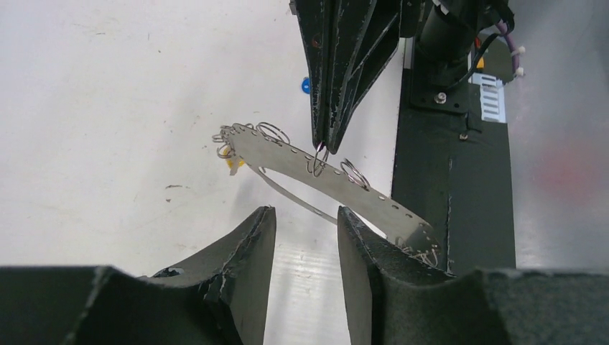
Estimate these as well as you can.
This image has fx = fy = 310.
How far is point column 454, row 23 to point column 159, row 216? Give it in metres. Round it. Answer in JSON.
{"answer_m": 0.38}

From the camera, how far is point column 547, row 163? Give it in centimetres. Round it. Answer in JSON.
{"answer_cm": 35}

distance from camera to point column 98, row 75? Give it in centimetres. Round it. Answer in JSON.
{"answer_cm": 40}

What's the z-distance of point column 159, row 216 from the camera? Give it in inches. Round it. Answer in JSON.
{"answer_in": 13}

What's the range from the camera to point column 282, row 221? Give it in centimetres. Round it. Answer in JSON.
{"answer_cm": 32}

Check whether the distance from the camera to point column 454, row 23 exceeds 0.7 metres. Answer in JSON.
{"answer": false}

